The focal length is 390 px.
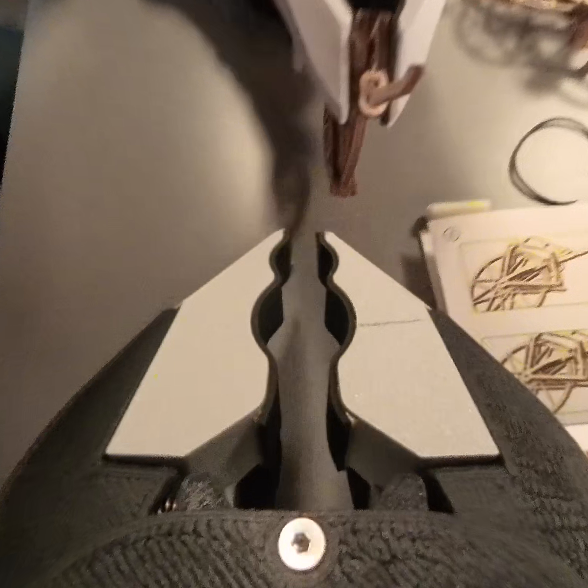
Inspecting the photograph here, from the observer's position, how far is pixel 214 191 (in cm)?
19.6

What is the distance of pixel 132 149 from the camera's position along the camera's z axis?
0.687 ft

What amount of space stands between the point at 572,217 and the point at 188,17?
255mm

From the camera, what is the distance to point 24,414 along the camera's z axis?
161 mm

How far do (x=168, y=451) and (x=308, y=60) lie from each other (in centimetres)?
11.5

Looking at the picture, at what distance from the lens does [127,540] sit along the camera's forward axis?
53 millimetres

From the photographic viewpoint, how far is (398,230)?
182 mm

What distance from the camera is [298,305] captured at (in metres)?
0.172

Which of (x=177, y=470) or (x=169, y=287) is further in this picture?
(x=169, y=287)

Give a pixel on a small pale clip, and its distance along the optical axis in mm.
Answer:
(372,97), 112 mm

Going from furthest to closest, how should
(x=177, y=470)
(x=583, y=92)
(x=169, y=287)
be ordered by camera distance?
(x=583, y=92) > (x=169, y=287) > (x=177, y=470)

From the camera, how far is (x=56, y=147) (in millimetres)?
213

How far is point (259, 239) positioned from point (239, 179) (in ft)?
0.123

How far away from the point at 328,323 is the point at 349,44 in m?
0.083

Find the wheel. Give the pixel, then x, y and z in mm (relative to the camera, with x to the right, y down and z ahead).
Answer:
[344,156], at (18, -49, 136)

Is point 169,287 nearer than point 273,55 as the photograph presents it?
Yes

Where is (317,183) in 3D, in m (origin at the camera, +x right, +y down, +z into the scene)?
(0.012, -0.056, 0.195)

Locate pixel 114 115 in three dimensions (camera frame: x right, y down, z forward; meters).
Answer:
(-0.101, -0.101, 0.219)

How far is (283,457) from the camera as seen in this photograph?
15.0cm

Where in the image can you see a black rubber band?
(553, 161)

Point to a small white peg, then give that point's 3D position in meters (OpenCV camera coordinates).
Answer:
(453, 207), at (0.073, -0.041, 0.177)
